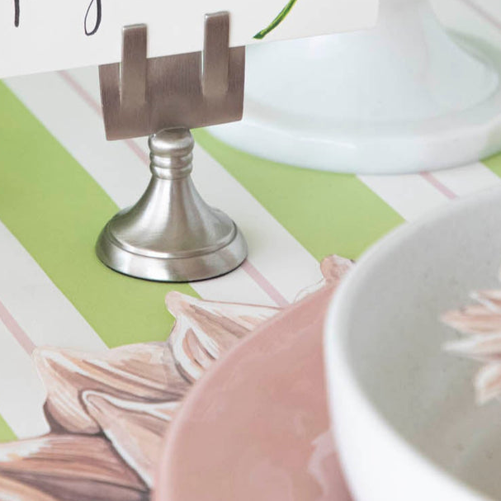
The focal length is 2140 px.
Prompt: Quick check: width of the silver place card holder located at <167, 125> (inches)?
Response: About 1.0 inches.

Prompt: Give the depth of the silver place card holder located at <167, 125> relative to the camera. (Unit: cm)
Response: About 42.0 centimetres.

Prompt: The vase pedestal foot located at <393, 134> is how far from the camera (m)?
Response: About 0.461 metres.

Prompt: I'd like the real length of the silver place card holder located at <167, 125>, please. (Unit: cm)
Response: About 5.3 centimetres.

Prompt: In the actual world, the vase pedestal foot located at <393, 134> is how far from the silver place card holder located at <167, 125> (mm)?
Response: About 64 millimetres.

